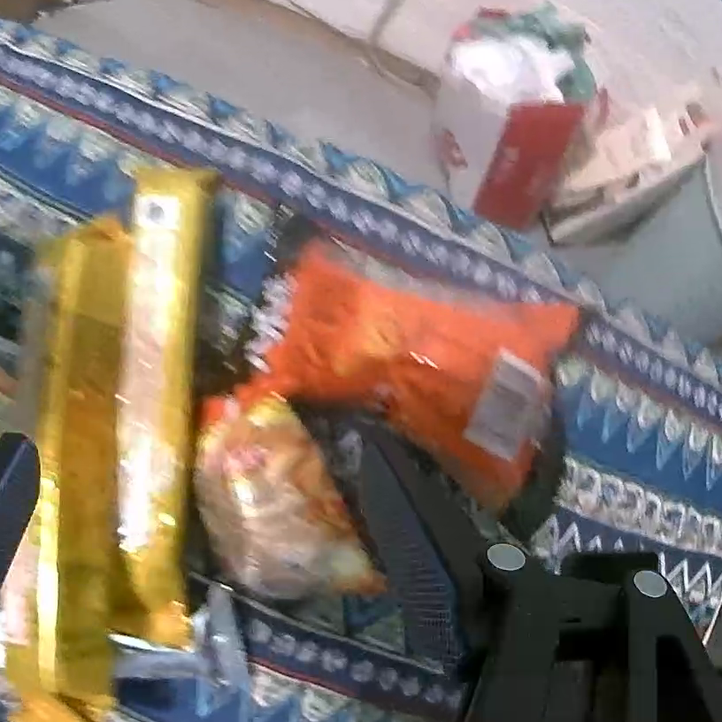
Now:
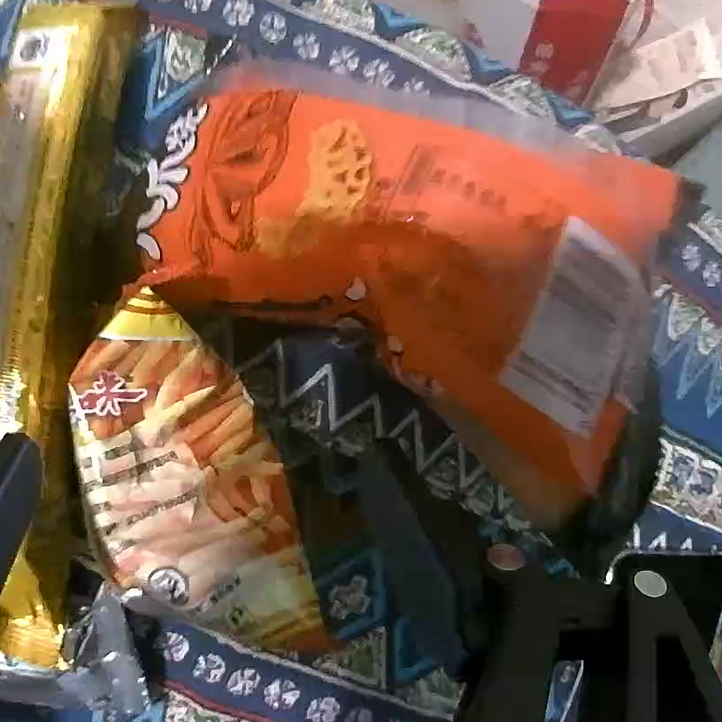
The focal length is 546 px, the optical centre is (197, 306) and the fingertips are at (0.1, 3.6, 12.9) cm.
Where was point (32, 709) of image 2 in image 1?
[151, 691]
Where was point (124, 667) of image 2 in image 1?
[226, 647]
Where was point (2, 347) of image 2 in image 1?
[160, 433]
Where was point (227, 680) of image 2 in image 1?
[297, 652]
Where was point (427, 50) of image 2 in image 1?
[421, 210]
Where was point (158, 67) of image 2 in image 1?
[233, 221]
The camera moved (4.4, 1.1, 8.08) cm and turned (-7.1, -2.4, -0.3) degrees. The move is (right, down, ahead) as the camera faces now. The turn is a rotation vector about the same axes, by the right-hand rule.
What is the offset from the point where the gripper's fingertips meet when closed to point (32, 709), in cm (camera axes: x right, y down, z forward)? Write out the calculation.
Same point in image 1: (151, 691)
Lens distortion: too large to triangulate
Estimated depth ≈ 14.1 cm
Right of the camera ≈ -5.6 cm
Down from the camera ≈ 13.6 cm
Offset = (right, down, depth) - fingertips = (-5.6, 13.6, 14.1) - (0.1, 3.6, 12.9) = (-5.7, 10.0, 1.2) cm
Is that point where the fingertips would close? no
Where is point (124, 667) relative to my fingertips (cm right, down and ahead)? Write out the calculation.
Same point in image 1: (226, 647)
Lens distortion: too large to triangulate
Estimated depth ≈ 13.5 cm
Right of the camera ≈ -2.2 cm
Down from the camera ≈ 10.7 cm
Offset = (right, down, depth) - fingertips = (-2.2, 10.7, 13.5) - (0.1, 3.6, 12.9) = (-2.3, 7.1, 0.6) cm
Is that point where the fingertips would close? no
